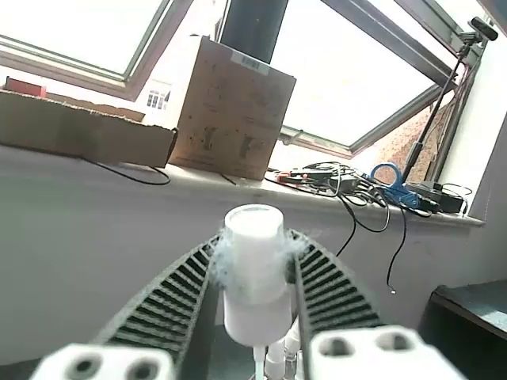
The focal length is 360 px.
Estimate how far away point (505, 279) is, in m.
1.515
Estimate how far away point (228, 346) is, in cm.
63.3
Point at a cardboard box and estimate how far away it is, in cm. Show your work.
Position in the image: (230, 99)
Opposite edges: (206, 170), (242, 54)
Apparent span = √((242 - 206)² + (170 - 54)²) = 121 px
Physical span ≈ 19.6 cm
Depth = focal length · physical span / apparent span = 360 · 19.6 / 121 = 58.3 cm
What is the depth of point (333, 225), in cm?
74.6
